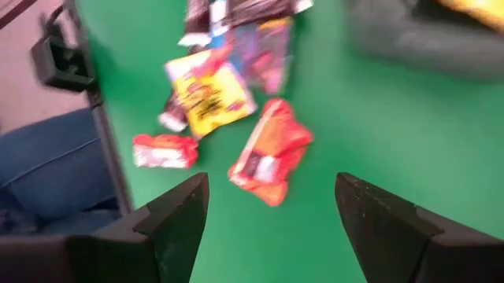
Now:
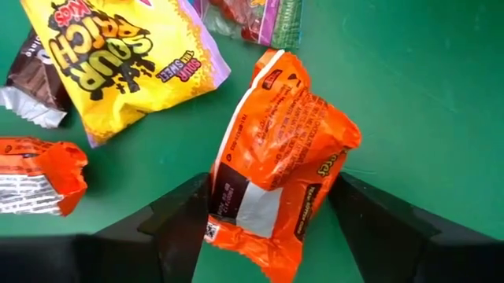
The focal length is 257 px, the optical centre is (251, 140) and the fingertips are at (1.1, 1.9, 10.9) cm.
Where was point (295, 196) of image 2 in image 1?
[285, 162]
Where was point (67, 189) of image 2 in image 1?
[189, 156]
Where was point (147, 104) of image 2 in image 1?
[221, 121]
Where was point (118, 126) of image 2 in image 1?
[209, 130]
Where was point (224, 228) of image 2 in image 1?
[248, 181]
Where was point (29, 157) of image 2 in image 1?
[175, 143]
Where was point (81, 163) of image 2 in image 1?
[195, 146]
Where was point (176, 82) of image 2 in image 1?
[233, 112]
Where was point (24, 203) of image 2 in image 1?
[174, 162]
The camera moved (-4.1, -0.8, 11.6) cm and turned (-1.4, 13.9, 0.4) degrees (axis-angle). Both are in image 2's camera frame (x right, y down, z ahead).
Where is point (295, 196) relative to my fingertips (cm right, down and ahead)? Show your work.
Match in image 1: (285, 162)
Lens distortion: small
Corrected for the turn = (285, 162) rotated by (1.4, -13.9, -0.4) degrees = (222, 156)
Disparity in x = 222 − 295 = -73 px
Pixels from centre = 222 − 251 = -29 px
Depth = (focal length × move right − pixels from centre × move ahead) ÷ disparity = (257 × (-4.1) − (-29) × 11.6) ÷ (-73) = (-1053.7 − (-336.4)) ÷ (-73) = -717.3 ÷ (-73) = 9.8 cm
Right of the camera = (x − centre x) × depth ÷ focal length = (295 − 251) × 9.8 ÷ 257 = 1.7 cm
Down from the camera = (y − centre y) × depth ÷ focal length = (196 − 140) × 9.8 ÷ 257 = 2.1 cm
From the fingertips = (right, down, depth) − fingertips = (1.7, 2.1, 9.8) − (1.1, 1.9, 10.9) = (0.6, 0.2, -1.1) cm
Between the fingers? yes
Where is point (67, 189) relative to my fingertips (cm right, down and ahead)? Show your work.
Match in image 1: (189, 156)
Lens distortion: small
Corrected for the turn = (189, 156) rotated by (1.4, -13.9, -0.4) degrees = (118, 152)
Disparity in x = 118 − 67 = 51 px
Pixels from centre = 118 − 251 = -133 px
Depth = (focal length × move right − pixels from centre × move ahead) ÷ disparity = (257 × (-4.1) − (-133) × 11.6) ÷ 51 = (-1053.7 − (-1542.8)) ÷ 51 = 489.1 ÷ 51 = 9.6 cm
Right of the camera = (x − centre x) × depth ÷ focal length = (67 − 251) × 9.6 ÷ 257 = -6.9 cm
Down from the camera = (y − centre y) × depth ÷ focal length = (189 − 140) × 9.6 ÷ 257 = 1.8 cm
From the fingertips = (right, down, depth) − fingertips = (-6.9, 1.8, 9.6) − (1.1, 1.9, 10.9) = (-8.0, -0.1, -1.3) cm
Between the fingers? no
